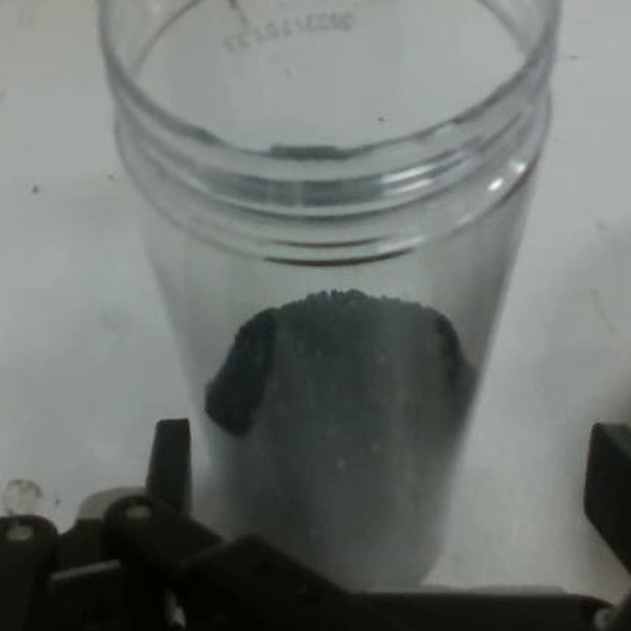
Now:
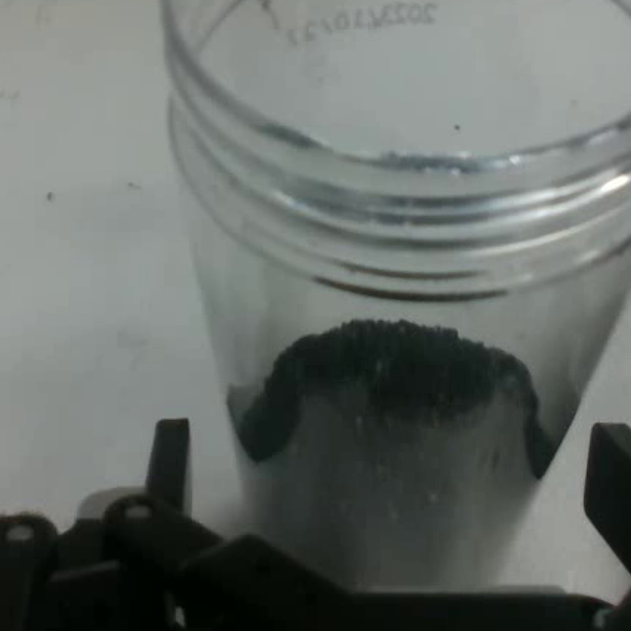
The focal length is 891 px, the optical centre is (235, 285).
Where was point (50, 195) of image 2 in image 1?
[36, 188]
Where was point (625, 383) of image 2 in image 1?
[569, 348]
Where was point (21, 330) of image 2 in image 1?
[10, 314]
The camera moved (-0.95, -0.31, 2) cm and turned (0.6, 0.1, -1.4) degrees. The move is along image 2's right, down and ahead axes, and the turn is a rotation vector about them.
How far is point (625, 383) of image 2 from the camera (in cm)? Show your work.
Match in image 1: (569, 348)
Lens distortion: small
Without the rotation = (569, 348) rotated by (-0.6, -0.1, 1.4) degrees = (566, 365)
Shift in x = 566 − 625 = -59 px
Pixels from centre = 566 − 235 = 331 px
Depth = (focal length × move right − pixels from centre × move ahead) / shift = (891 × (-0.95) − 331 × 2) / (-59) = (-846.45 − 662) / (-59) = -1508.45 / (-59) = 25.6 cm
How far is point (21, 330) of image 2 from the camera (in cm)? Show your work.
Match in image 1: (10, 314)
Lens distortion: small
Without the rotation = (10, 314) rotated by (-0.6, -0.1, 1.4) degrees = (8, 318)
Shift in x = 8 − 21 = -13 px
Pixels from centre = 8 − 235 = -227 px
Depth = (focal length × move right − pixels from centre × move ahead) / shift = (891 × (-0.95) − (-227) × 2) / (-13) = (-846.45 − (-454)) / (-13) = -392.45 / (-13) = 30.2 cm
